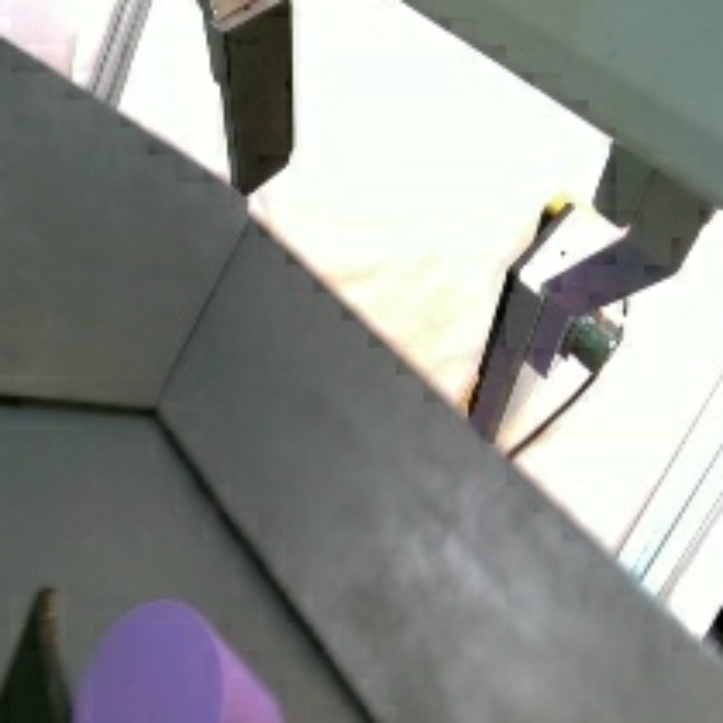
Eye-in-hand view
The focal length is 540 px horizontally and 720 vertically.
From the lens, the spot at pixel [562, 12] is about 7 centimetres away.
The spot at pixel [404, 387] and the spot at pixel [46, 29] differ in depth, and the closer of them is the spot at pixel [404, 387].
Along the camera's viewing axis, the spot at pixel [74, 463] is 37 centimetres out.
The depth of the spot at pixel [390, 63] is 65 centimetres.
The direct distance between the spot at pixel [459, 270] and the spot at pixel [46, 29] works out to 76 centimetres.
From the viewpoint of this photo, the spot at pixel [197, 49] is 83 centimetres away.
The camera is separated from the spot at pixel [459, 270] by 59 centimetres.
